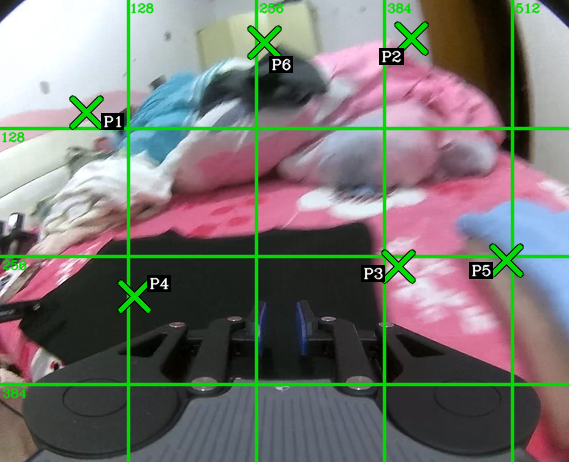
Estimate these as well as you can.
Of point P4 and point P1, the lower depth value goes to point P4.
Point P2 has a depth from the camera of 160.8 cm.
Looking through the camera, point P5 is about 15.2 cm away.
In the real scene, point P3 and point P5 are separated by 11.2 cm, point to point.
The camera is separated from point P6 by 169.4 cm.
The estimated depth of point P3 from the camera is 24.6 cm.
